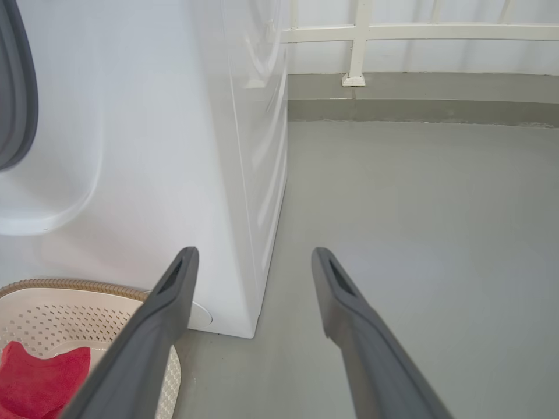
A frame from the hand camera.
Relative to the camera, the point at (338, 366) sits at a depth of 417 mm.
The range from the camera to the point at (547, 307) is 494 mm.
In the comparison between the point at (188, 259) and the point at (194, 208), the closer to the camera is the point at (188, 259).
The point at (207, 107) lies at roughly 190 mm from the camera.
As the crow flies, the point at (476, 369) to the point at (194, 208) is 460 mm.
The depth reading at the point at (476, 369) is 418 mm.
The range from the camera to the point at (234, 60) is 231 mm.
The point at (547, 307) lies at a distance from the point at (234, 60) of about 610 mm.
